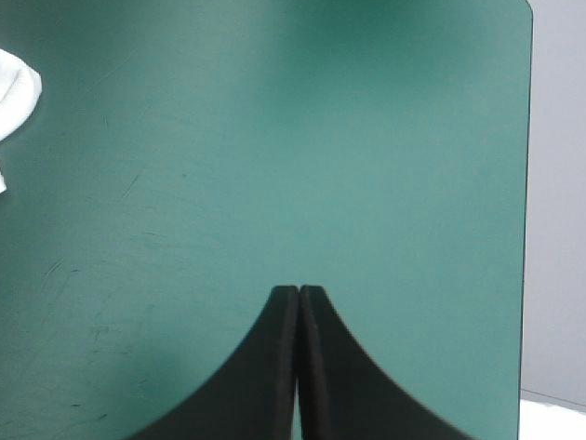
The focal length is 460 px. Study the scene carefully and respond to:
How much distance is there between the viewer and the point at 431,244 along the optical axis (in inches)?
17.23

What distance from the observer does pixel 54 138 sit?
35.3 centimetres

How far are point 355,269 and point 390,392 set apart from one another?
333 millimetres

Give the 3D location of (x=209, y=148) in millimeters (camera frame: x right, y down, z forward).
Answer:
(-71, -61, 391)

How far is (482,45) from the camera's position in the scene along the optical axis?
536mm

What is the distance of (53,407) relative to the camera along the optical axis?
12.16 inches

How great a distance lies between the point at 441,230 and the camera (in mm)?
446

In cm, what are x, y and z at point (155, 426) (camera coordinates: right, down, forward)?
(-1.8, 2.8, 6.3)

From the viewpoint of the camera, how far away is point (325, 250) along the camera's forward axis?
400 millimetres

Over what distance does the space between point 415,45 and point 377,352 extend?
33.0cm

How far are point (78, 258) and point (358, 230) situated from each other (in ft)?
0.753

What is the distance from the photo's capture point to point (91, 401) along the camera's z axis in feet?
1.039

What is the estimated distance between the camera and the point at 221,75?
41.4 cm

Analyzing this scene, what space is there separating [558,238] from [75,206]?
474 mm

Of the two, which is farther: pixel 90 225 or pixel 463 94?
pixel 463 94

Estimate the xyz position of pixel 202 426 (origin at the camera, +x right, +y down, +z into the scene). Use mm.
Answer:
(-12, 27, 63)

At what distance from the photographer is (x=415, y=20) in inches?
20.18

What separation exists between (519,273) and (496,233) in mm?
45

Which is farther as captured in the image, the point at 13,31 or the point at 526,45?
the point at 526,45

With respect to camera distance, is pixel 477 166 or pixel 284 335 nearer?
pixel 284 335

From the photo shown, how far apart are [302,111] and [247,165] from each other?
8.1 centimetres

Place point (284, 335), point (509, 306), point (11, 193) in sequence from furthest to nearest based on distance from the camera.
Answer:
point (509, 306)
point (11, 193)
point (284, 335)

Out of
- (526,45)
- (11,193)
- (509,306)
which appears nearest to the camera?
(11,193)
